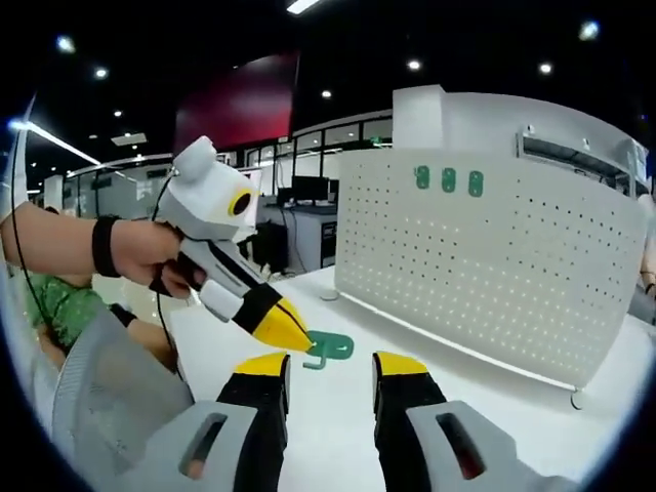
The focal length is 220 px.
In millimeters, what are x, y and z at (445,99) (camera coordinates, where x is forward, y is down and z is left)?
(2000, -2008, -1485)

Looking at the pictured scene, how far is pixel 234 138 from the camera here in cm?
59.1

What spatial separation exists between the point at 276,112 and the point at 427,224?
20.91 inches

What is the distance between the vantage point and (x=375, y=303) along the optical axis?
501 millimetres

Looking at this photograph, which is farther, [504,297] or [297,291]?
[297,291]

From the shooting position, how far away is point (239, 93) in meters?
0.535

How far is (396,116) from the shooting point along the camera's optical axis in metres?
2.390

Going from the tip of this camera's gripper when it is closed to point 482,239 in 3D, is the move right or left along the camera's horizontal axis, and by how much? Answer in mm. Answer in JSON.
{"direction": "right", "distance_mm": 242}

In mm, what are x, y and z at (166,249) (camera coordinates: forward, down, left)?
(138, -3, 133)

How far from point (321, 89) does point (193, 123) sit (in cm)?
340.2

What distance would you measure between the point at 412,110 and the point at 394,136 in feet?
1.538

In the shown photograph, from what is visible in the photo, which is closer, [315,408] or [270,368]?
[270,368]

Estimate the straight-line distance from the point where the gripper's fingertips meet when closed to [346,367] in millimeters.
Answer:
245

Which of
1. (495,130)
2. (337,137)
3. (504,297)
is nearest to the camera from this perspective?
(504,297)

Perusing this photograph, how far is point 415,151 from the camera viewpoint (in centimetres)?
35.5

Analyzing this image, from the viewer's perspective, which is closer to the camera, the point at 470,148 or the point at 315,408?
the point at 315,408

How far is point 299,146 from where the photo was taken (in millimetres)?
4975

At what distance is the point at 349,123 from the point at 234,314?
14.927ft

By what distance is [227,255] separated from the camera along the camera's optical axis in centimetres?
18.1

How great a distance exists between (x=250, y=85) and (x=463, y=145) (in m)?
2.600

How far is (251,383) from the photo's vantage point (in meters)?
0.072

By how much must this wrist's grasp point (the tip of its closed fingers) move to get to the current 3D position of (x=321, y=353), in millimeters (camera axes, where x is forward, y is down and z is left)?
(43, 29, 20)

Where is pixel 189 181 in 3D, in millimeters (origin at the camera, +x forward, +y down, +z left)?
(137, -56, 111)

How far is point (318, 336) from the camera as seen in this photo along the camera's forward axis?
17.5cm

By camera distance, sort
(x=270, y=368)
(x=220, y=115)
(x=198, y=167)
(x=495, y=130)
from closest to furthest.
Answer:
(x=270, y=368) → (x=198, y=167) → (x=220, y=115) → (x=495, y=130)

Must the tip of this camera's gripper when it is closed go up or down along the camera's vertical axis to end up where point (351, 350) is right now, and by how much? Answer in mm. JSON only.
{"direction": "down", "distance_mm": 28}

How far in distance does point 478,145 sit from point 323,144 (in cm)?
334.6
